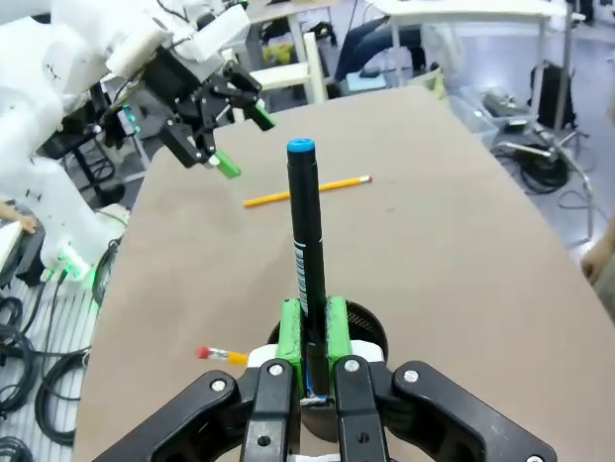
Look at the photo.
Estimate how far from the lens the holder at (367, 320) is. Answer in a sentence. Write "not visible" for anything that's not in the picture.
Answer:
The image puts the holder at (367, 320) at a depth of 0.241 meters.
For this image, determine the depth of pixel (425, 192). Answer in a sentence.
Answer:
Pixel (425, 192) sits 0.454 meters from the camera.
